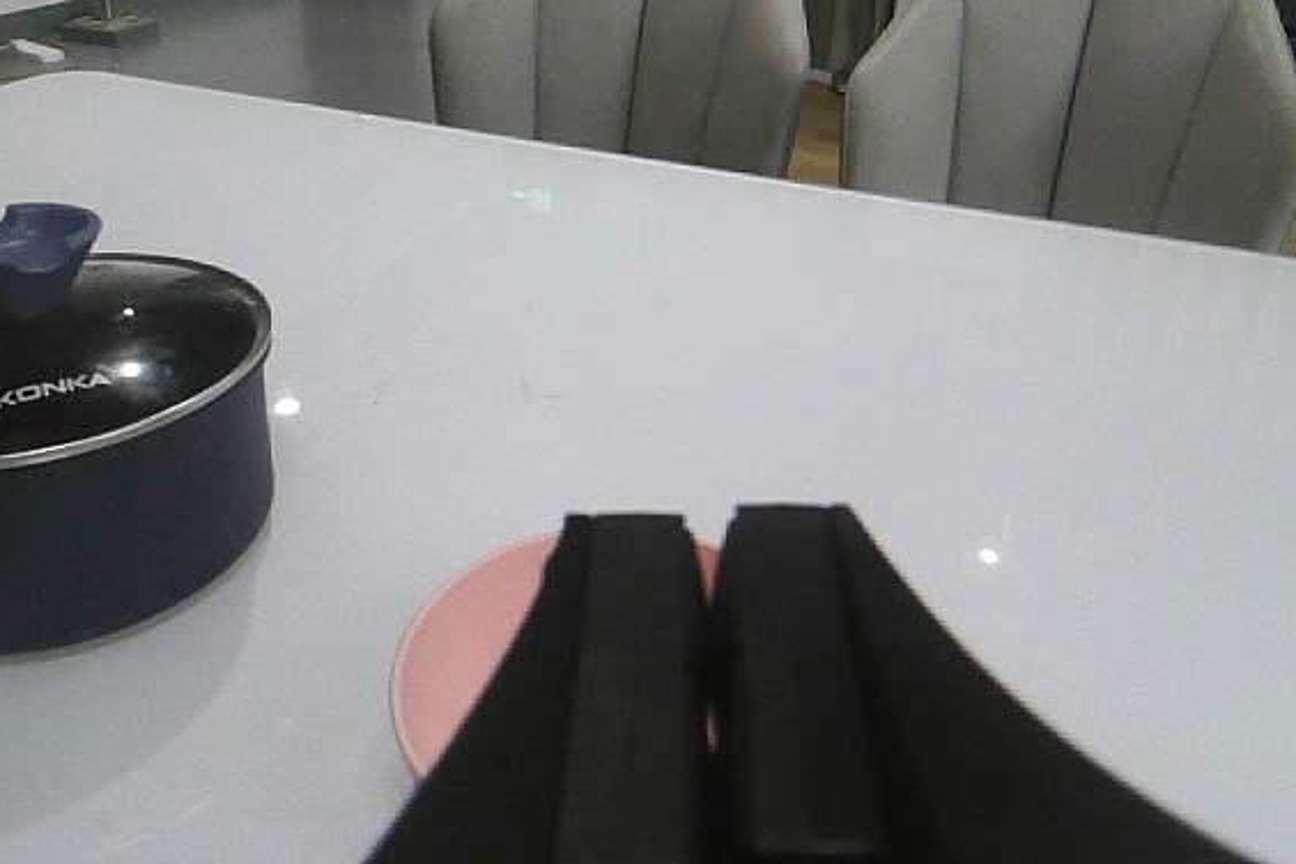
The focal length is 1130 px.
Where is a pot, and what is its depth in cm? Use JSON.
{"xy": [109, 391], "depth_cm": 40.4}
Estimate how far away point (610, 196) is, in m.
0.899
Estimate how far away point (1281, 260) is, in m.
0.856
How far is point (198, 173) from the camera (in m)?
0.883
